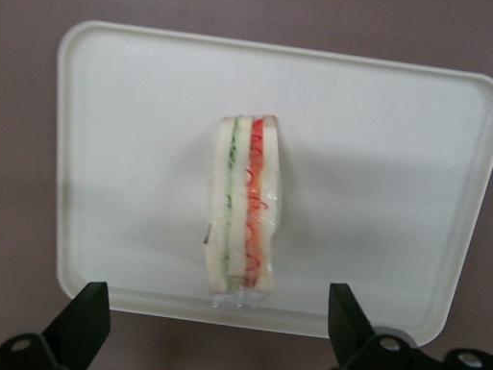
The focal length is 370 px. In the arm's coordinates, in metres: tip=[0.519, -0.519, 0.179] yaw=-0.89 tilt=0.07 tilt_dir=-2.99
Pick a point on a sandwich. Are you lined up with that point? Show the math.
Sandwich: pixel (247, 207)
Going straight down, the gripper lands at: (238, 200)
Gap right in the picture ≈ 0.008 m
Gap up in the picture ≈ -0.005 m
Picture right, in the arm's axes = (cos(yaw), sin(yaw)) = (cos(-0.89), sin(-0.89)) = (0.629, -0.777)
Picture up, in the arm's axes = (-sin(yaw), cos(yaw)) = (0.777, 0.629)
Move = gap right · picture right + gap up · picture up = 0.008 · (0.629, -0.777) + (-0.005) · (0.777, 0.629) = (0.001, -0.009) m
Target = tip + move = (0.519, -0.519) + (0.001, -0.009) = (0.520, -0.528) m
Distance to move = √(0.001² + (-0.009)²) = 0.009 m
Lined up (within 0.02 m)? 0.009 < 0.02, so yes
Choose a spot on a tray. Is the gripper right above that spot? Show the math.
Tray: pixel (390, 163)
Going straight down, the gripper lands at: (238, 200)
Gap right in the picture ≈ 0.133 m
Gap up in the picture ≈ 0.017 m
Picture right, in the arm's axes = (cos(yaw), sin(yaw)) = (cos(-0.89), sin(-0.89)) = (0.629, -0.777)
Picture up, in the arm's axes = (-sin(yaw), cos(yaw)) = (0.777, 0.629)
Move = gap right · picture right + gap up · picture up = 0.133 · (0.629, -0.777) + 0.017 · (0.777, 0.629) = (0.097, -0.093) m
Target = tip + move = (0.519, -0.519) + (0.097, -0.093) = (0.616, -0.612) m
Distance to move = √(0.097² + (-0.093)²) = 0.134 m
Lined up (within 0.02 m)? 0.134 ≥ 0.02, so no
